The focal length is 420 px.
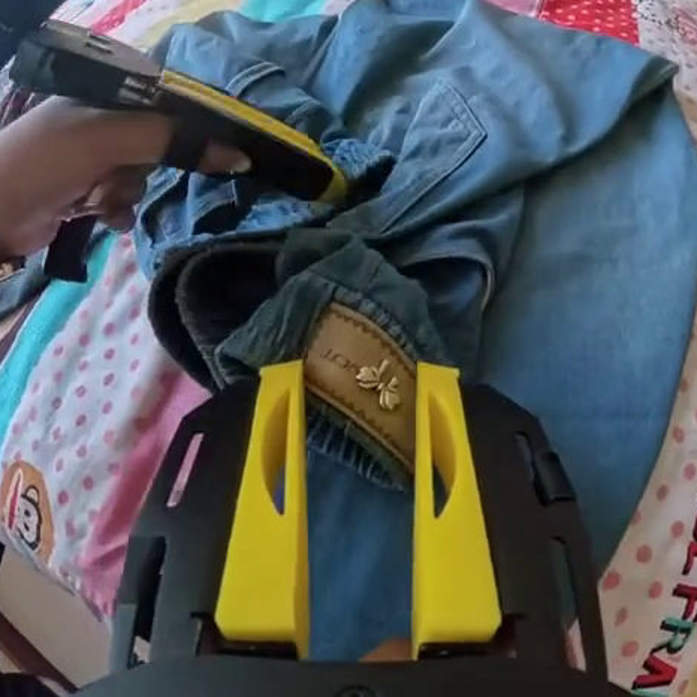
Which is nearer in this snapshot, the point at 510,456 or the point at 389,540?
the point at 510,456

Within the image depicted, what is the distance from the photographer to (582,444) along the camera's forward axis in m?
0.169

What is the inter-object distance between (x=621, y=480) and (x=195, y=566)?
0.178 m

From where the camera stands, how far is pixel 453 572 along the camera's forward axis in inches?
2.52

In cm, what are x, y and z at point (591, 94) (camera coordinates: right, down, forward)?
(17.2, -18.6, 24.3)

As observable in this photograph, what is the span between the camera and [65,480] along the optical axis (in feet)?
0.684

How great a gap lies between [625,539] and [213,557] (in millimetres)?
178

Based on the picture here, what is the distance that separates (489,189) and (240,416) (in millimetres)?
182

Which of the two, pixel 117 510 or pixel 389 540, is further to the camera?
pixel 117 510

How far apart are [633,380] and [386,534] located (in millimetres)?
138

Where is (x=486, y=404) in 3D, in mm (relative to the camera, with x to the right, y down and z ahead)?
(34, 14, 100)

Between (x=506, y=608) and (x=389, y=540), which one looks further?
(x=389, y=540)

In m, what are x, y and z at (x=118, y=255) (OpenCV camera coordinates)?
(-0.164, -0.069, 0.274)

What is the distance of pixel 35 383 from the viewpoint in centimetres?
24.0

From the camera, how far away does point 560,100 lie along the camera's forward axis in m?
0.241

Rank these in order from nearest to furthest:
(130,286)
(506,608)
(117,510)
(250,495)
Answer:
(506,608), (250,495), (117,510), (130,286)

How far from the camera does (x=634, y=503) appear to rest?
0.505 ft

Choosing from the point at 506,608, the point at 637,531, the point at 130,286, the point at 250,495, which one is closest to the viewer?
the point at 506,608

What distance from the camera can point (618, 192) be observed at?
0.216 m

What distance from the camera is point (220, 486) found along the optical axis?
8.0 centimetres

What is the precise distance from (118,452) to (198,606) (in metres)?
0.187

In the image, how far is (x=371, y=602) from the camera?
0.518ft

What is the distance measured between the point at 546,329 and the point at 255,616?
0.604 feet
